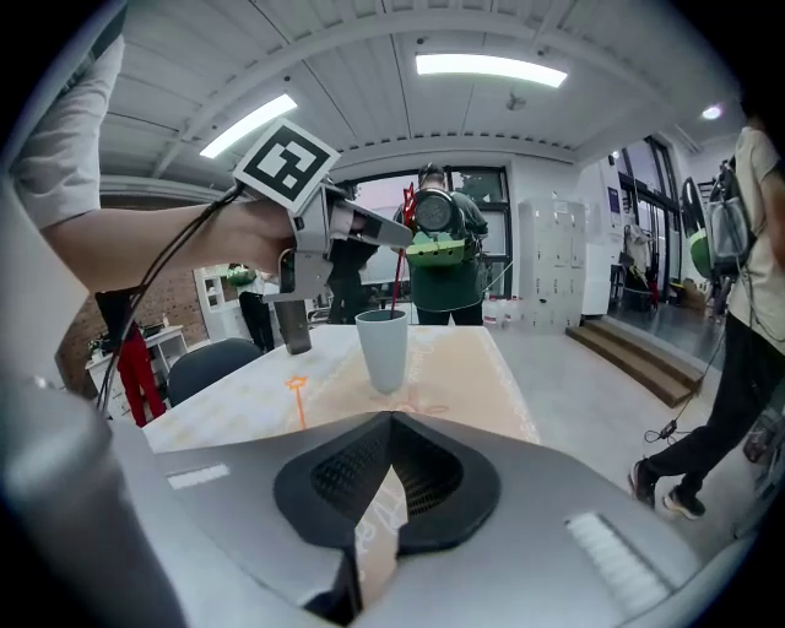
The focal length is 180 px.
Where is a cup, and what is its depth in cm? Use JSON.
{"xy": [383, 348], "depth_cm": 26.8}
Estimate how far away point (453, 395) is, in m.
0.27
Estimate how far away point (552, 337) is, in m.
2.06
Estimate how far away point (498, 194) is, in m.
2.48
